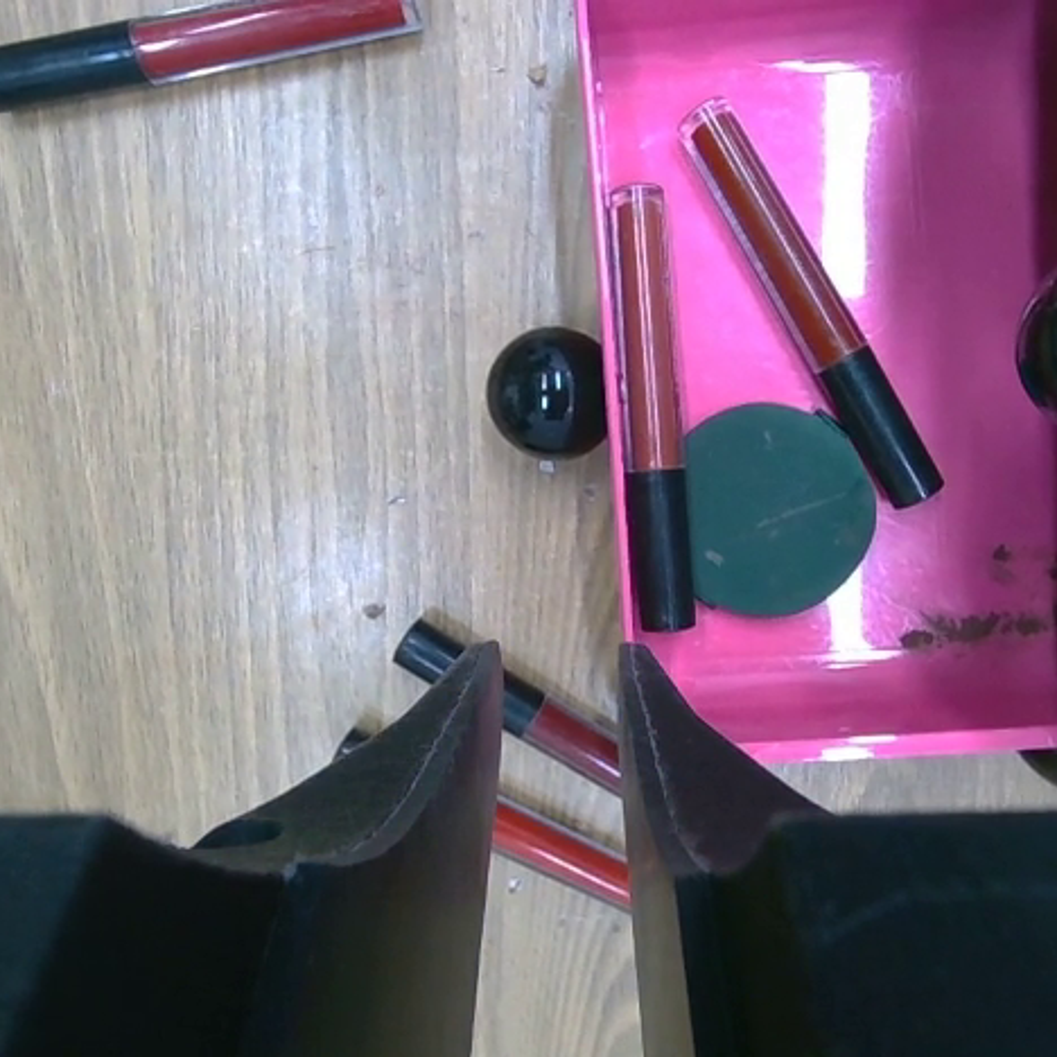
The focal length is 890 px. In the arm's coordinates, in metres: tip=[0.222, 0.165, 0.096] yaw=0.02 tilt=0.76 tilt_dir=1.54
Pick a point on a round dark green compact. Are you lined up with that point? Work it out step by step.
Round dark green compact: at (780, 491)
Going straight down, the gripper lands at: (555, 585)
Gap right in the picture ≈ 0.054 m
Gap up in the picture ≈ 0.025 m
Picture right, in the arm's axes = (cos(yaw), sin(yaw)) = (cos(0.02), sin(0.02)) = (1.000, 0.020)
Picture up, in the arm's axes = (-sin(yaw), cos(yaw)) = (-0.020, 1.000)
Move = gap right · picture right + gap up · picture up = 0.054 · (1.000, 0.020) + 0.025 · (-0.020, 1.000) = (0.053, 0.026) m
New position = tip + move = (0.222, 0.165) + (0.053, 0.026) = (0.275, 0.191) m
Distance to move = √(0.053² + 0.026²) = 0.059 m
Lined up (within 0.02 m)? 0.059 ≥ 0.02, so no
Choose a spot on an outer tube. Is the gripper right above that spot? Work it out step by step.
Outer tube: at (660, 552)
Going straight down, the gripper lands at: (555, 585)
Gap right in the picture ≈ 0.024 m
Gap up in the picture ≈ 0.012 m
Picture right, in the arm's axes = (cos(yaw), sin(yaw)) = (cos(0.02), sin(0.02)) = (1.000, 0.020)
Picture up, in the arm's axes = (-sin(yaw), cos(yaw)) = (-0.020, 1.000)
Move = gap right · picture right + gap up · picture up = 0.024 · (1.000, 0.020) + 0.012 · (-0.020, 1.000) = (0.024, 0.012) m
New position = tip + move = (0.222, 0.165) + (0.024, 0.012) = (0.246, 0.177) m
Distance to move = √(0.024² + 0.012²) = 0.027 m
Lined up (within 0.02 m)? 0.027 ≥ 0.02, so no
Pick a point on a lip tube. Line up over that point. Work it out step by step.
Lip tube: at (830, 339)
Going straight down, the gripper lands at: (555, 585)
Gap right in the picture ≈ 0.063 m
Gap up in the picture ≈ 0.060 m
Picture right, in the arm's axes = (cos(yaw), sin(yaw)) = (cos(0.02), sin(0.02)) = (1.000, 0.020)
Picture up, in the arm's axes = (-sin(yaw), cos(yaw)) = (-0.020, 1.000)
Move = gap right · picture right + gap up · picture up = 0.063 · (1.000, 0.020) + 0.060 · (-0.020, 1.000) = (0.062, 0.061) m
New position = tip + move = (0.222, 0.165) + (0.062, 0.061) = (0.284, 0.226) m
Distance to move = √(0.062² + 0.061²) = 0.087 m
Lined up before moving (within 0.02 m)? 0.087 ≥ 0.02, so no
